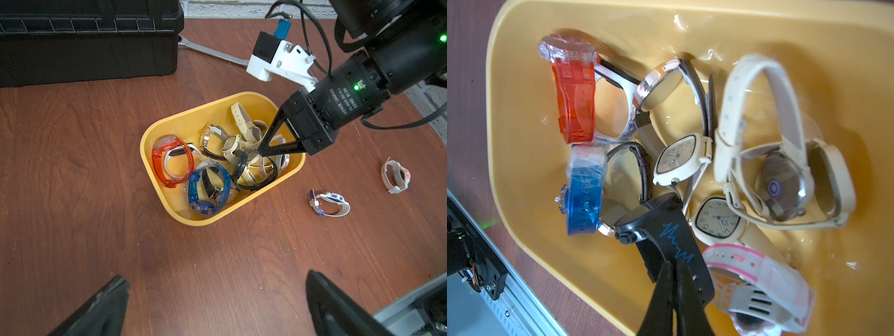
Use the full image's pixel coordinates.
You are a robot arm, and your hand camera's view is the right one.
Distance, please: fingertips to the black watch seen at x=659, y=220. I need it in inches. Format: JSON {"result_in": 1.1}
